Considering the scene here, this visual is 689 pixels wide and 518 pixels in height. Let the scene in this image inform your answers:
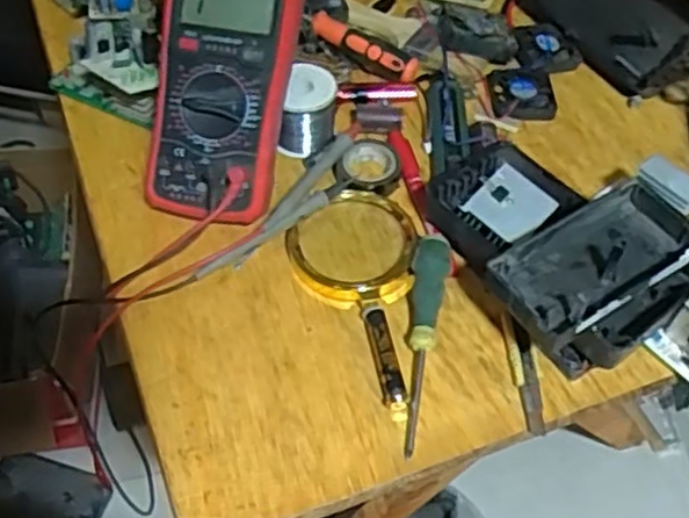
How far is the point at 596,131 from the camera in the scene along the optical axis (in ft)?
2.137

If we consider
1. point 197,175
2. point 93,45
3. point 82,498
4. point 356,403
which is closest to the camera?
point 356,403

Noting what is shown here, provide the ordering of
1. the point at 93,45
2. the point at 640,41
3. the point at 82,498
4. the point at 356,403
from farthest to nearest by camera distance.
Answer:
the point at 82,498 → the point at 640,41 → the point at 93,45 → the point at 356,403

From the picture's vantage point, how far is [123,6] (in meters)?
0.651

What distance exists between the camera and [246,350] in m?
0.513

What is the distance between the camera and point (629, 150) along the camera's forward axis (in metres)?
0.636

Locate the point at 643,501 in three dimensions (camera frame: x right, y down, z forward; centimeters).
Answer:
(38.1, 30.8, 102.4)

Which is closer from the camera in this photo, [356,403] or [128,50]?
[356,403]

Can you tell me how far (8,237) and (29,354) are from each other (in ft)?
0.519

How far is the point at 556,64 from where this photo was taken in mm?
682

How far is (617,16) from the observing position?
69.7 centimetres

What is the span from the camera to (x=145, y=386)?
496mm

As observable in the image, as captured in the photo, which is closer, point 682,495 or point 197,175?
point 197,175

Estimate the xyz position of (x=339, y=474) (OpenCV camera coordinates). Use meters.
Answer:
(-0.003, 0.126, 0.466)

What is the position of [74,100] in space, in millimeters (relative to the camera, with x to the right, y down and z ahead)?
(-221, -130, 646)

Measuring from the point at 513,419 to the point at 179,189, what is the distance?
0.270m

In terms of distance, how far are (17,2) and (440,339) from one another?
84.7 centimetres

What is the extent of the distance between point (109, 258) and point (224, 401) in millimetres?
142

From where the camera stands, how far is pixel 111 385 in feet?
3.442

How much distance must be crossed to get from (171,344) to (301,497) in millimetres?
132

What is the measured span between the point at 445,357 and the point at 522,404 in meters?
0.056

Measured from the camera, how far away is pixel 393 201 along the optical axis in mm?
593

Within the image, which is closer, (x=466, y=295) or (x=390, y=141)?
(x=466, y=295)
